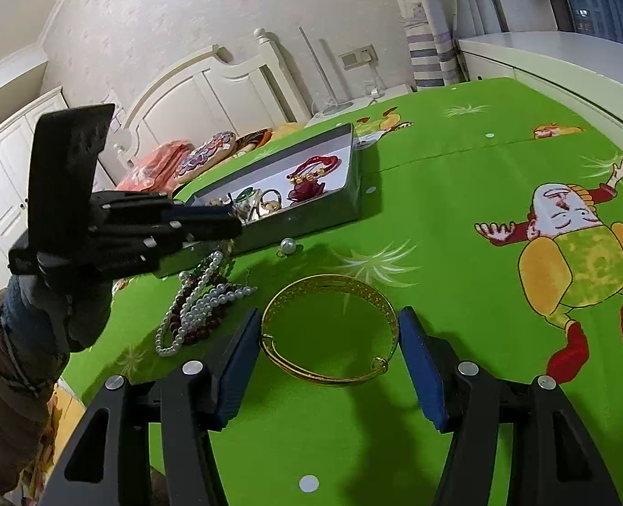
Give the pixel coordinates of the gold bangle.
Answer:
(329, 331)

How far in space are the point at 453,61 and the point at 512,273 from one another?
82.3 cm

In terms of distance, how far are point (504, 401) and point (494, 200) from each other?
0.536 feet

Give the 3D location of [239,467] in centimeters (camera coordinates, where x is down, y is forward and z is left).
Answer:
(12.2, 12.1, 4.3)

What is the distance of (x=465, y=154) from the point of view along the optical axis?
227 millimetres

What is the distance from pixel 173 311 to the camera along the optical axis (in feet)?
0.830

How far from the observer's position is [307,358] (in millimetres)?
159

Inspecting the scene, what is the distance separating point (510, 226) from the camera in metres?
0.150

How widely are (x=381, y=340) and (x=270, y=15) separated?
1.529 metres

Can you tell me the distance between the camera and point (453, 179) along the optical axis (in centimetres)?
21.0

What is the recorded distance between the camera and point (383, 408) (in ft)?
0.382

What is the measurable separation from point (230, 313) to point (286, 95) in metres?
1.374

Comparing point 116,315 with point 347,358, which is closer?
point 347,358

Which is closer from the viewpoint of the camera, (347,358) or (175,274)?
(347,358)

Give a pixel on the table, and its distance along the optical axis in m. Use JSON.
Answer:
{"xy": [463, 173], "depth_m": 0.210}

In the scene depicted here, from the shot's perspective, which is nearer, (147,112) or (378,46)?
(378,46)

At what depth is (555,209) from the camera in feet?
0.448

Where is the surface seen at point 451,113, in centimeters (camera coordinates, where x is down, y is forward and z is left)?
(-18.9, 31.1, -18.7)

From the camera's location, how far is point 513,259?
133 mm
